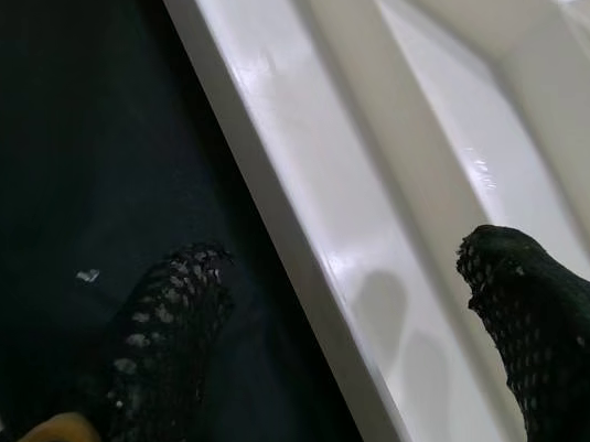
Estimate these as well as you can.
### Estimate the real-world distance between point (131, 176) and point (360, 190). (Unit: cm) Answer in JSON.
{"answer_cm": 7.2}

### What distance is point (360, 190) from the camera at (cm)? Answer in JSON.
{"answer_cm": 14.7}

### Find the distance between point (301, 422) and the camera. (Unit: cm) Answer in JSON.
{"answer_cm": 12.2}

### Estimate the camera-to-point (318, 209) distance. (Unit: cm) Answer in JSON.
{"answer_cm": 13.4}

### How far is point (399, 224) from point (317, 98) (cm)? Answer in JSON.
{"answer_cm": 5.0}

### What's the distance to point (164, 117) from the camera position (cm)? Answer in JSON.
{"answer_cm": 14.7}

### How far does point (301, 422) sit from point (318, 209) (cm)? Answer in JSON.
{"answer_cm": 6.0}

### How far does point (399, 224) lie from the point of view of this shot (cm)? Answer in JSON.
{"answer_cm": 14.8}

